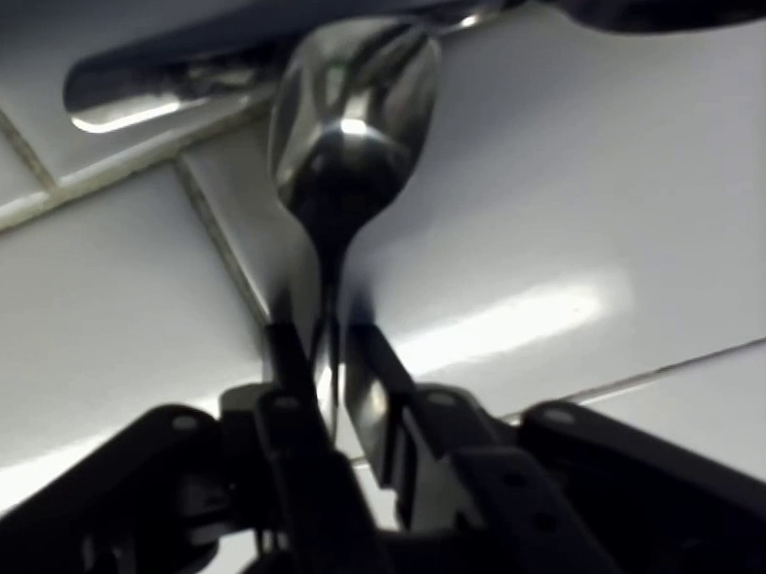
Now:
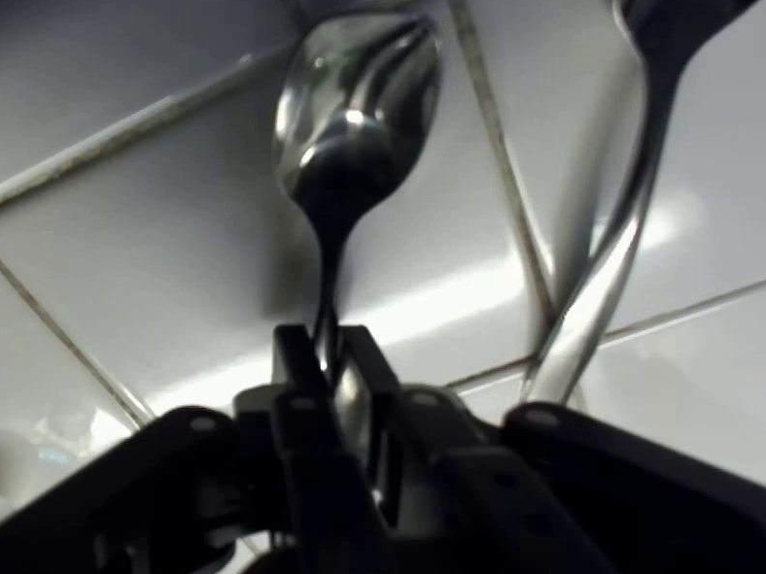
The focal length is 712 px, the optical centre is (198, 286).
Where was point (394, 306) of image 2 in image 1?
hidden
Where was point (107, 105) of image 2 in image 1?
out of view
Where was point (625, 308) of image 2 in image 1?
hidden
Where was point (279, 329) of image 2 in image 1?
moved
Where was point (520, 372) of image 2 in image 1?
hidden
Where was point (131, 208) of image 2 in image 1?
out of view
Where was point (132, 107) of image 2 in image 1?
out of view
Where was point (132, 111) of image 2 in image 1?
out of view
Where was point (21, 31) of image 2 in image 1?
out of view
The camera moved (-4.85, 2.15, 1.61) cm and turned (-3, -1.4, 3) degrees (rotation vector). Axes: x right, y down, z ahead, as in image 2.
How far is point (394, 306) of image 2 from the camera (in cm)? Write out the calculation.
Match in image 1: hidden, so can't triangulate
Depth: about 18.0 cm
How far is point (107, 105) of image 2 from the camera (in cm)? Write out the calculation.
Match in image 1: out of view, so can't triangulate
Depth: about 14.3 cm
